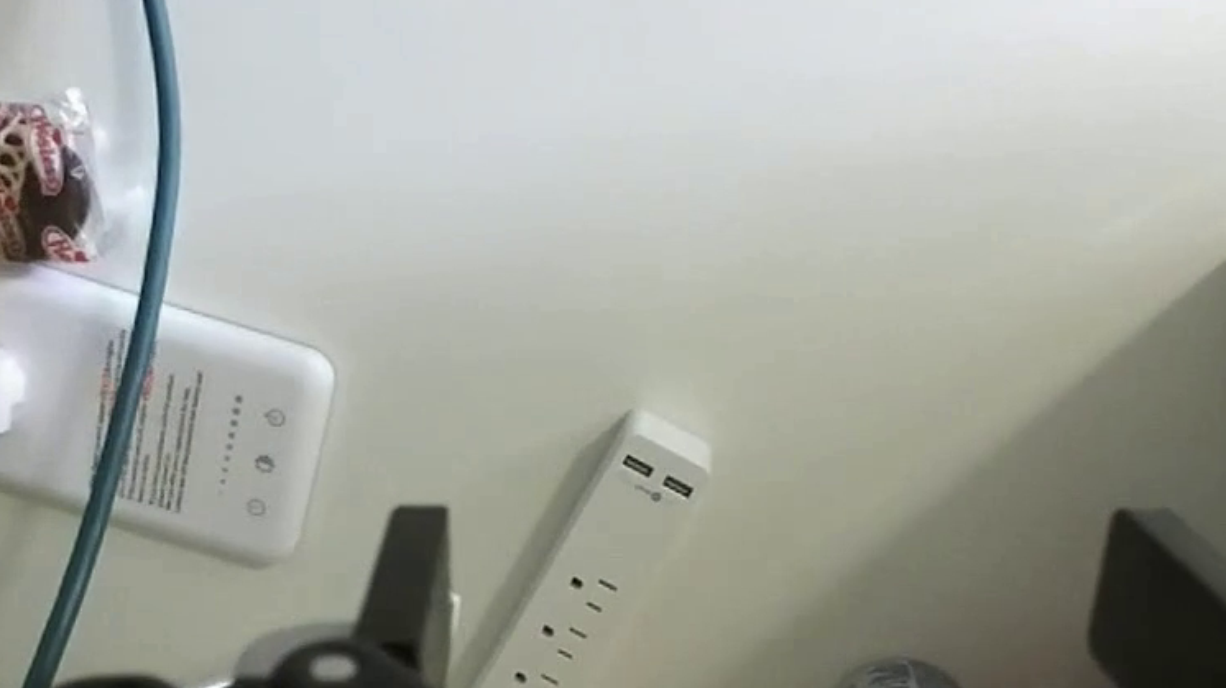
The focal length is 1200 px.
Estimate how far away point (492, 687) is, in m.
0.573
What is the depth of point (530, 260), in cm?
51.6
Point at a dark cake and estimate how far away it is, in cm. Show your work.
Location: (9, 189)
Endpoints: (1, 102), (9, 263)
Span in the image = sqrt((9 - 1)^2 + (263 - 102)^2) = 161 px
Physical span: about 6.9 cm
Distance from the camera = focal length * physical span / span in the image = 1200 * 6.9 / 161 = 51.4 cm
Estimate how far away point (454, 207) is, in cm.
51.2
